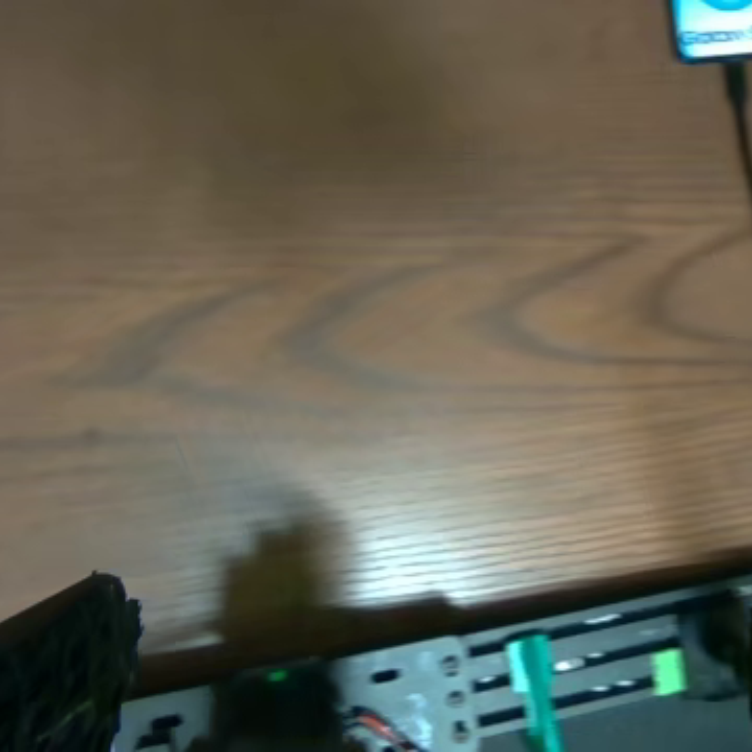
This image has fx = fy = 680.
**How far is the phone from the end of the gripper fingers? Give it in cm.**
About 42.8 cm from the phone.

